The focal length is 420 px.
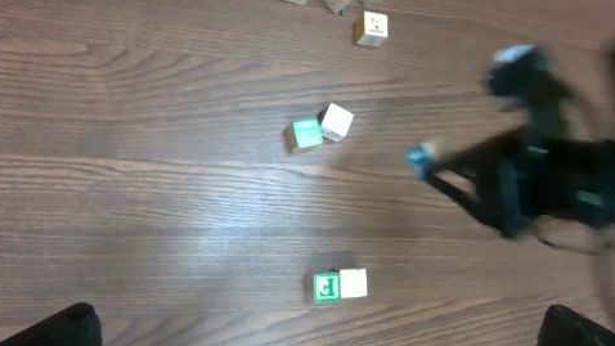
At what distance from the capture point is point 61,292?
0.399m

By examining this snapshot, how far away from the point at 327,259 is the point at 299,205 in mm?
70

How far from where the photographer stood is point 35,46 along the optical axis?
16.82 inches

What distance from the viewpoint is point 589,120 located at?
0.628 m

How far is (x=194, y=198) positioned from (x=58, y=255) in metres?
0.139

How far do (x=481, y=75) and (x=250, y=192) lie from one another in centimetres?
36.6

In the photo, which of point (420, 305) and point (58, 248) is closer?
point (58, 248)

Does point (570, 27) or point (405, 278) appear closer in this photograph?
point (405, 278)

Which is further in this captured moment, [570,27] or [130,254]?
[570,27]

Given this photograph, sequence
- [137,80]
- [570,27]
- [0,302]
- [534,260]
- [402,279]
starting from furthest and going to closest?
[570,27] > [534,260] > [402,279] > [137,80] > [0,302]

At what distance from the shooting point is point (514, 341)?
20.95 inches

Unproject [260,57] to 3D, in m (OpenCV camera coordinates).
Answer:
(-0.055, -0.136, 0.495)

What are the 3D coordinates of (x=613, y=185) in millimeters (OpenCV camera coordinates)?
(191, 8, 256)

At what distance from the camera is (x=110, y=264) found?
1.362 feet

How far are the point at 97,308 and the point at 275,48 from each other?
0.341 m

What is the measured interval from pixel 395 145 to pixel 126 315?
358 mm

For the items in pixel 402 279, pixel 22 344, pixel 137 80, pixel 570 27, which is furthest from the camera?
pixel 570 27

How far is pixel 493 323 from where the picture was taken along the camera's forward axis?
52.8cm

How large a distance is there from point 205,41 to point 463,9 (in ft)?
1.204

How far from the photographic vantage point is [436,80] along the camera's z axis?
56.0 centimetres

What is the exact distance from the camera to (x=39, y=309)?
0.392 metres

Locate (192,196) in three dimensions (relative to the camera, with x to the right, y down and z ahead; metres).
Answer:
(-0.123, 0.025, 0.448)

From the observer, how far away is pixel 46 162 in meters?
0.414
